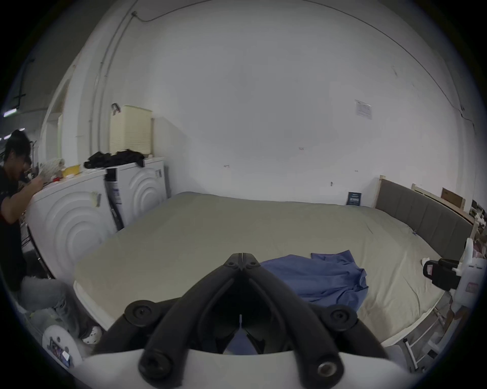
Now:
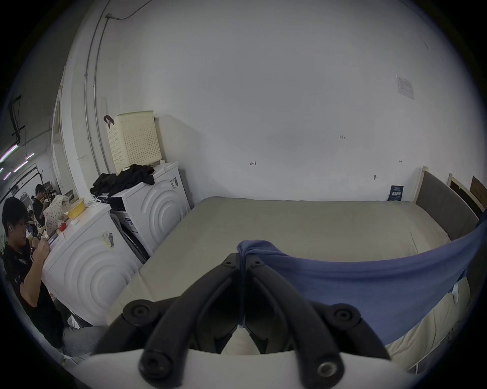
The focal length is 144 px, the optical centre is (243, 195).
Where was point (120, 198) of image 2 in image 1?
[114, 169]
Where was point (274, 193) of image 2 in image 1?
[242, 192]
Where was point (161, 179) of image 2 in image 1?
[149, 166]
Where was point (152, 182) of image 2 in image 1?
[142, 166]
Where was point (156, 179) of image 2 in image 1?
[145, 165]
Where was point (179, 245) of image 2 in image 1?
[157, 217]
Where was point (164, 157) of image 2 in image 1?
[153, 152]
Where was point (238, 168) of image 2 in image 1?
[214, 168]
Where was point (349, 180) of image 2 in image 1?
[307, 184]
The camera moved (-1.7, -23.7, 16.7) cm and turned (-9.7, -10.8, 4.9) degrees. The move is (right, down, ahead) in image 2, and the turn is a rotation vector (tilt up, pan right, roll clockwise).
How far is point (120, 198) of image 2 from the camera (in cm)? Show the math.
Same point in image 1: (114, 169)
Lens distortion: too large to triangulate
Depth ≈ 59.7 cm
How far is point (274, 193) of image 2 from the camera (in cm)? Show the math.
Same point in image 1: (242, 192)
Lens distortion: small
With the camera's turn undone = (242, 192) rotated by (9.7, 10.8, -4.9) degrees = (268, 166)
Shift in y = 166 - 193 = -27 px
Pixels from centre = 166 - 195 = -29 px
Depth = (focal length * move down - pixels from centre * move ahead) / shift = (144 * (-23.7) - (-29) * 16.7) / (-27) = (-3412.8 - (-484.3)) / (-27) = -2928.5 / (-27) = 108.5 cm
